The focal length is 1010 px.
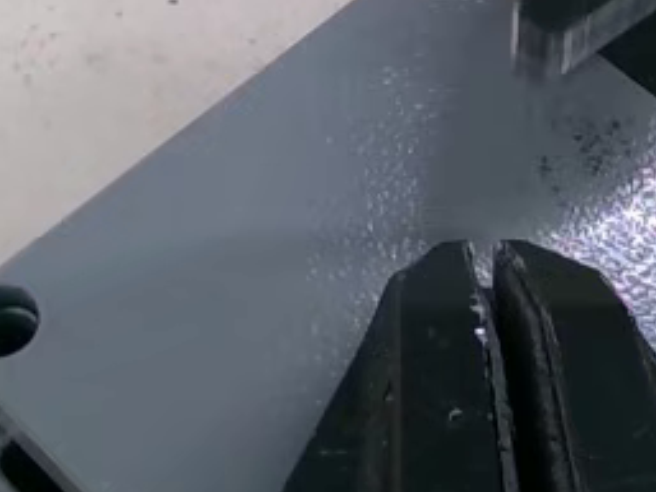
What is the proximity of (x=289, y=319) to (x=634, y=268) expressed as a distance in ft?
0.123

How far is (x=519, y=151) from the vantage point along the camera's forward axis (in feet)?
0.372

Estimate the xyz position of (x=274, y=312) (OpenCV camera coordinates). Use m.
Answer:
(-0.005, 0.007, 0.102)

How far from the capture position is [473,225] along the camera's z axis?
0.354ft

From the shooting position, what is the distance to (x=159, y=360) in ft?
0.323

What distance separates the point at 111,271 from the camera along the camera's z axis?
0.337ft

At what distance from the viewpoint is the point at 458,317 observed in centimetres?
8.3

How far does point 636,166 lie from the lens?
0.372 feet

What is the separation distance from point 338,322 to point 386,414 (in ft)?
0.102

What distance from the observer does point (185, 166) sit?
0.360 ft

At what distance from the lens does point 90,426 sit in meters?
0.095

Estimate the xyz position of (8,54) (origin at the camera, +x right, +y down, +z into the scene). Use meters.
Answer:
(-0.057, -0.034, 0.182)

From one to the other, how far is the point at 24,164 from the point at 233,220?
0.075 meters

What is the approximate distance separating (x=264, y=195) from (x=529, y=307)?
0.036 m

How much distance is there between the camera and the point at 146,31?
0.623 feet

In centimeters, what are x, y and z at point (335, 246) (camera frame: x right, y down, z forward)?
(0.1, 0.0, 10.6)

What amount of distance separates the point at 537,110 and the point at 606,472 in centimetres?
6.2

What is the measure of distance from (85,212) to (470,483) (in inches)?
2.26
